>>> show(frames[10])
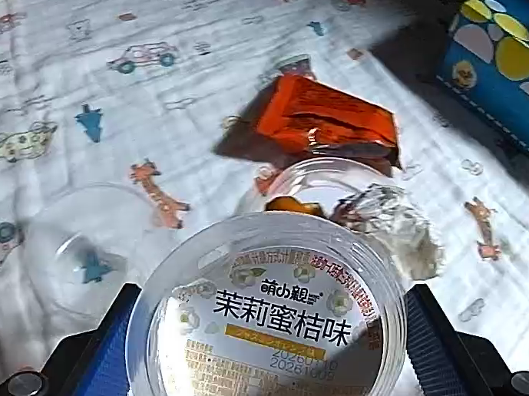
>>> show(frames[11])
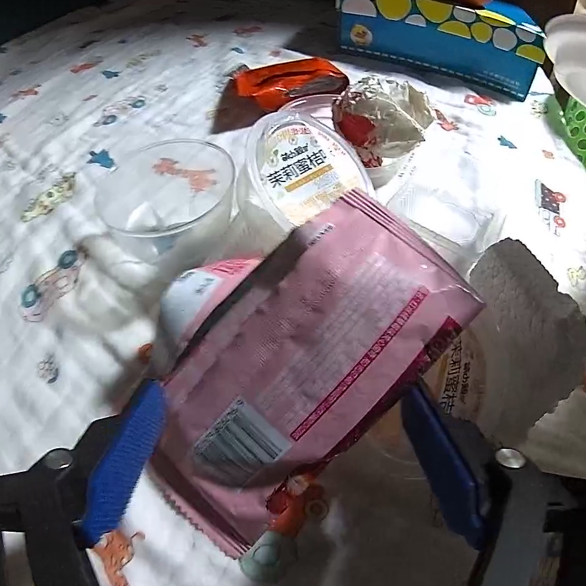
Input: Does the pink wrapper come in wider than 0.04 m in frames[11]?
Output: Yes.
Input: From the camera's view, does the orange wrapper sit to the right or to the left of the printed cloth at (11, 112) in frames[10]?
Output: Right.
